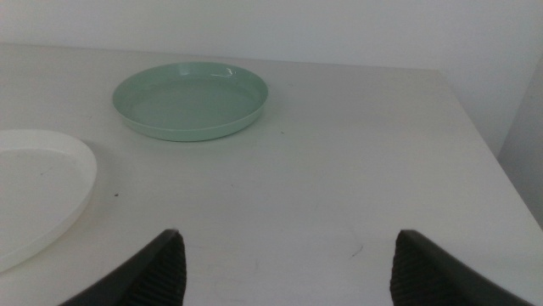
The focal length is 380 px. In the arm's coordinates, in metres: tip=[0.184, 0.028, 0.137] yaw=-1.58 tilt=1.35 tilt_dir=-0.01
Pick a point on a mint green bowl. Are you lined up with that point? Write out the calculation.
Mint green bowl: at (191, 100)
Going straight down, the gripper lands: below the picture
Gap right in the picture: about -0.109 m
Gap up in the picture: about 0.361 m
Picture right, in the arm's axes = (cos(yaw), sin(yaw)) = (cos(-1.58), sin(-1.58)) = (-0.009, -1.000)
Picture up, in the arm's axes = (-sin(yaw), cos(yaw)) = (1.000, -0.009)
Move = gap right * picture right + gap up * picture up = -0.109 * (-0.009, -1.000) + 0.361 * (1.000, -0.009) = (0.362, 0.106) m
New position = tip + move = (0.184, 0.028) + (0.362, 0.106) = (0.546, 0.134) m
Distance to move = sqrt(0.362^2 + 0.106^2) = 0.377 m
Lined up (within 0.02 m)? 0.377 >= 0.02, so no
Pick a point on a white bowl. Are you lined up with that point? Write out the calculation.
White bowl: at (35, 191)
Going straight down, the gripper lands: below the picture
Gap right in the picture: about -0.213 m
Gap up in the picture: about 0.181 m
Picture right, in the arm's axes = (cos(yaw), sin(yaw)) = (cos(-1.58), sin(-1.58)) = (-0.009, -1.000)
Picture up, in the arm's axes = (-sin(yaw), cos(yaw)) = (1.000, -0.009)
Move = gap right * picture right + gap up * picture up = -0.213 * (-0.009, -1.000) + 0.181 * (1.000, -0.009) = (0.183, 0.211) m
New position = tip + move = (0.184, 0.028) + (0.183, 0.211) = (0.367, 0.239) m
Distance to move = sqrt(0.183^2 + 0.211^2) = 0.279 m
Lined up (within 0.02 m)? 0.279 >= 0.02, so no
